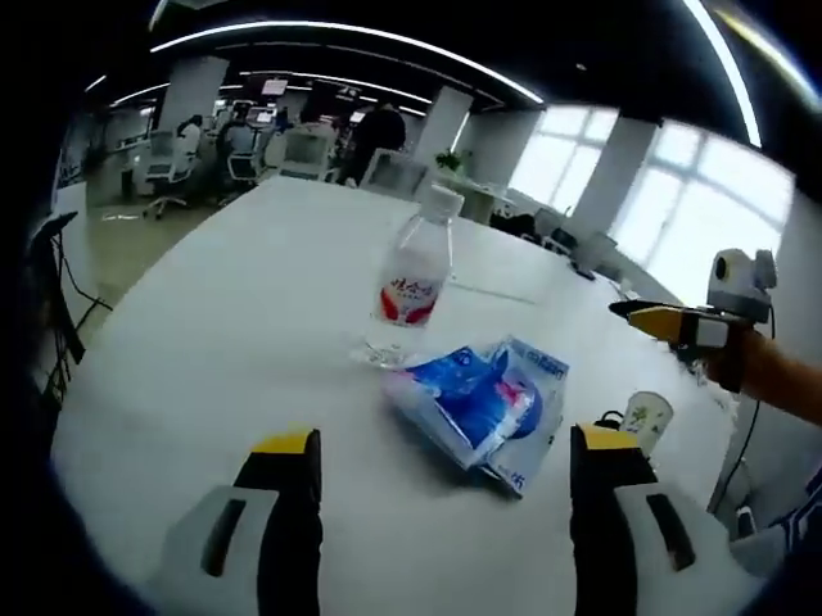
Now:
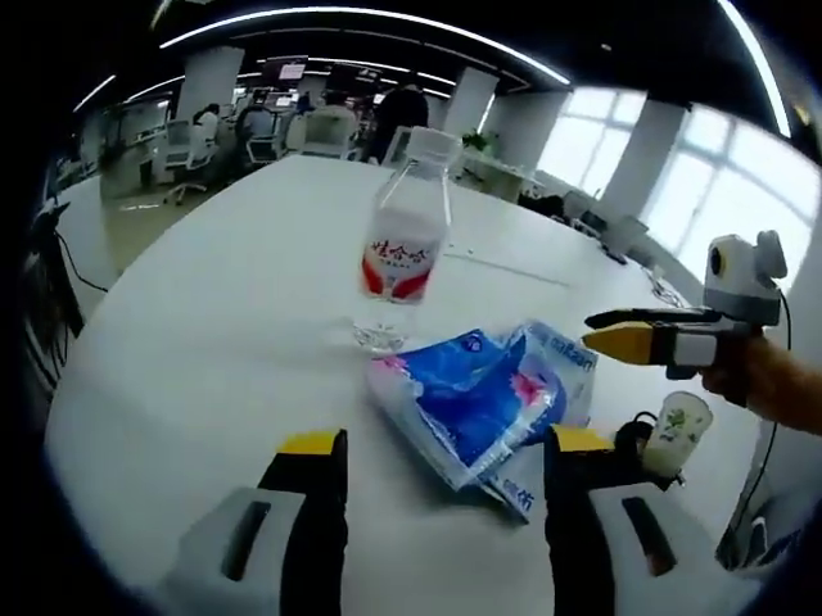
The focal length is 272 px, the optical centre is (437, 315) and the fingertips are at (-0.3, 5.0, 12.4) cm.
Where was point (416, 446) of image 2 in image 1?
[433, 437]
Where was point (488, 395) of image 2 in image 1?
[480, 399]
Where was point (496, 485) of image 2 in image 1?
[493, 468]
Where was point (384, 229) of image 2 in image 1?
[401, 267]
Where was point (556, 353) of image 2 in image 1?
[532, 364]
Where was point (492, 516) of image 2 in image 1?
[491, 494]
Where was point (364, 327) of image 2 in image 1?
[376, 347]
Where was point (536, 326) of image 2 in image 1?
[514, 342]
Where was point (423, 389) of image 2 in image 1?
[440, 391]
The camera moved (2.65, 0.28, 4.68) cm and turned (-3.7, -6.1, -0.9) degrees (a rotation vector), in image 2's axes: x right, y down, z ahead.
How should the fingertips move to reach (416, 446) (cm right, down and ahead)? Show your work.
In image 1: (433, 437)
Lens distortion: small
With the camera's turn undone = (433, 437) rotated by (3.7, 6.1, 0.9) degrees = (460, 417)
Disparity in x = 460 − 416 = 44 px
Pixels from centre = 460 − 437 = 23 px
Depth = (focal length × move right − pixels from centre × move ahead) / disparity = (272 × 2.65 − 23 × 4.68) / 44 = (720.8 − 107.64) / 44 = 613.16 / 44 = 13.9 cm
Right of the camera ≈ -1.2 cm
Down from the camera ≈ 7.3 cm
Offset = (right, down, depth) − fingertips = (-1.2, 7.3, 13.9) − (-0.3, 5.0, 12.4) = (-0.9, 2.3, 1.5) cm
If I closed now, would that point be between the fingertips? no
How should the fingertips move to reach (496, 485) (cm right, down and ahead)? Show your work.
In image 1: (493, 468)
Lens distortion: too large to triangulate
Estimated depth ≈ 14.7 cm
Right of the camera ≈ 3.8 cm
Down from the camera ≈ 10.9 cm
Offset = (right, down, depth) − fingertips = (3.8, 10.9, 14.7) − (-0.3, 5.0, 12.4) = (4.1, 5.9, 2.3) cm
If I closed now, would that point be between the fingertips? no
